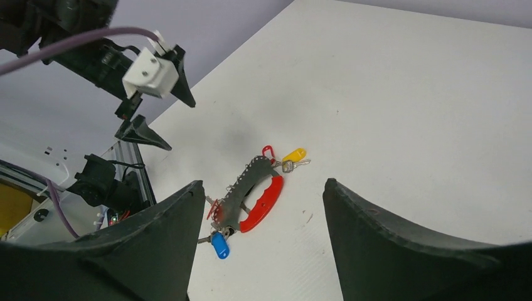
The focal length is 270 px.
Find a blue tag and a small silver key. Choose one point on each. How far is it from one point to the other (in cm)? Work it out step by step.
Blue tag: at (218, 241), depth ≈ 46.8 cm
Small silver key: at (288, 165), depth ≈ 49.7 cm
Gap across the image ≈ 18.0 cm
Depth gap = 49.7 - 46.8 = 2.9 cm
Distance = √(gap across the image² + depth gap²) = √(18.0² + 2.9²) = 18.2 cm
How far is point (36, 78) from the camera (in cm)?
69.2
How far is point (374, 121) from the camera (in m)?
0.470
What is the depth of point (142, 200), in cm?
63.9
